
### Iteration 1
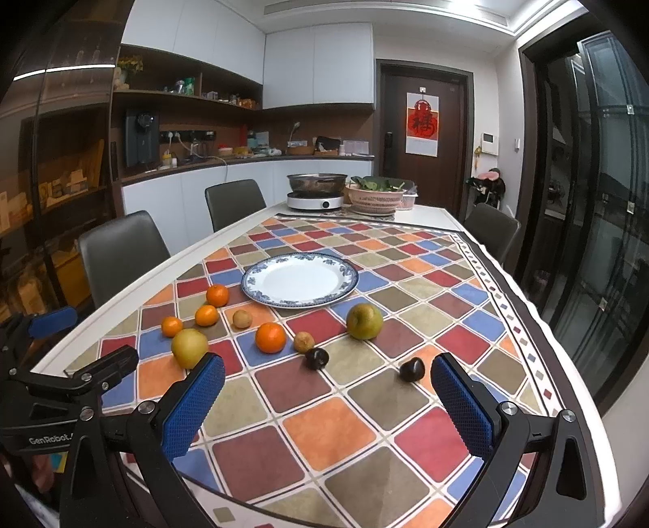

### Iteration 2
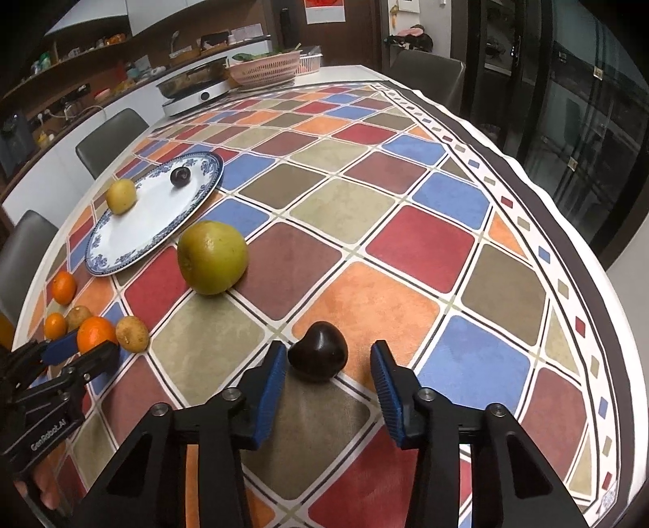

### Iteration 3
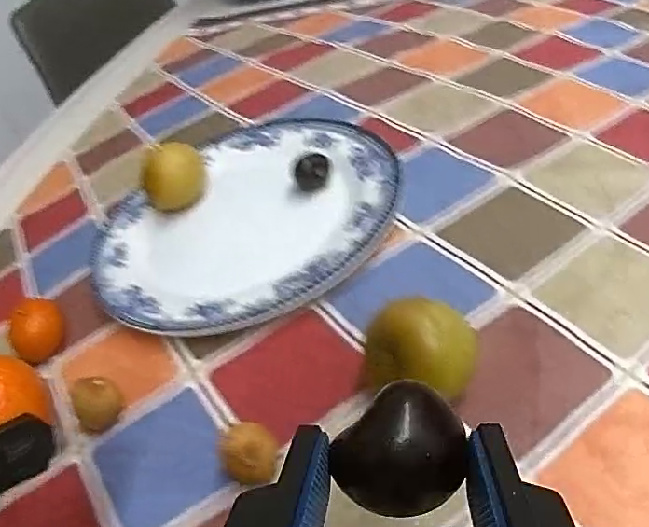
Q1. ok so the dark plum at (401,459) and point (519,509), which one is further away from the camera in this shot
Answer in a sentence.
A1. The dark plum at (401,459) is farther.

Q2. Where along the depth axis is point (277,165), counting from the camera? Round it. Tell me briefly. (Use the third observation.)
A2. Maybe 17 in.

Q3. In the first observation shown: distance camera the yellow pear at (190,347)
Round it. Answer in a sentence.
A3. It's about 10 in away.

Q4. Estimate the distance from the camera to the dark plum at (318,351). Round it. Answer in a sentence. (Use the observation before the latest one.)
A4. It's 5 in away.

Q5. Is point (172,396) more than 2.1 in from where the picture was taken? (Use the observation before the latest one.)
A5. Yes.

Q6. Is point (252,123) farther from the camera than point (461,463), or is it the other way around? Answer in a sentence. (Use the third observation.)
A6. My answer is point (252,123).

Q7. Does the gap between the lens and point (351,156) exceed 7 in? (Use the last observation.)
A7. Yes.

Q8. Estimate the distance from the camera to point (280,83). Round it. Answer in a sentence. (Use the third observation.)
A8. Its depth is about 22 in.

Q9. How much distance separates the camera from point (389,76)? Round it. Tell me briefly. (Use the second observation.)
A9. Roughly 24 in.

